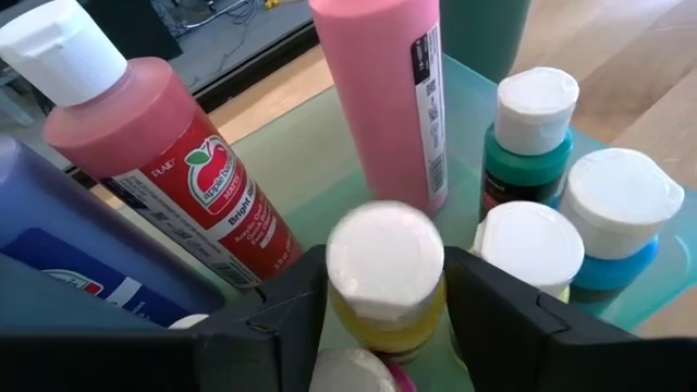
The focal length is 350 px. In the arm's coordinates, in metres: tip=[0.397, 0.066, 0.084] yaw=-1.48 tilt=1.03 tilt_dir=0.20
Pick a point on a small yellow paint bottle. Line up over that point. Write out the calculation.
Small yellow paint bottle: at (388, 276)
Where the gripper would land: (384, 261)
Offset right in the image ≈ 0.003 m
Offset up in the image ≈ -0.014 m
Image right, in the arm's axes = (cos(yaw), sin(yaw)) = (cos(-1.48), sin(-1.48)) = (0.091, -0.996)
Image up, in the arm's axes = (-sin(yaw), cos(yaw)) = (0.996, 0.091)
Move = offset right × image right + offset up × image up = 0.003 × (0.091, -0.996) + (-0.014) × (0.996, 0.091) = (-0.014, -0.004) m
Target = tip + move = (0.397, 0.066) + (-0.014, -0.004) = (0.383, 0.062) m
Length of the move = √((-0.014)² + (-0.004)²) = 0.015 m
Lined up to begin with (within 0.02 m)? 0.015 < 0.02, so yes
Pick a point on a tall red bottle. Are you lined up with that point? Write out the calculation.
Tall red bottle: at (175, 164)
Where the gripper would land: (384, 261)
Offset right in the image ≈ -0.074 m
Offset up in the image ≈ 0.038 m
Image right, in the arm's axes = (cos(yaw), sin(yaw)) = (cos(-1.48), sin(-1.48)) = (0.091, -0.996)
Image up, in the arm's axes = (-sin(yaw), cos(yaw)) = (0.996, 0.091)
Move = offset right × image right + offset up × image up = -0.074 × (0.091, -0.996) + 0.038 × (0.996, 0.091) = (0.031, 0.077) m
Target = tip + move = (0.397, 0.066) + (0.031, 0.077) = (0.428, 0.143) m
Length of the move = √(0.031² + 0.077²) = 0.083 m
Lined up (within 0.02 m)? 0.083 ≥ 0.02, so no
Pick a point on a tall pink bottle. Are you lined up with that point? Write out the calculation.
Tall pink bottle: at (388, 88)
Where the gripper would land: (384, 261)
Offset right in the image ≈ 0.007 m
Offset up in the image ≈ 0.070 m
Image right, in the arm's axes = (cos(yaw), sin(yaw)) = (cos(-1.48), sin(-1.48)) = (0.091, -0.996)
Image up, in the arm's axes = (-sin(yaw), cos(yaw)) = (0.996, 0.091)
Move = offset right × image right + offset up × image up = 0.007 × (0.091, -0.996) + 0.070 × (0.996, 0.091) = (0.070, -0.001) m
Target = tip + move = (0.397, 0.066) + (0.070, -0.001) = (0.467, 0.065) m
Length of the move = √(0.070² + (-0.001)²) = 0.070 m
Lined up (within 0.02 m)? 0.070 ≥ 0.02, so no
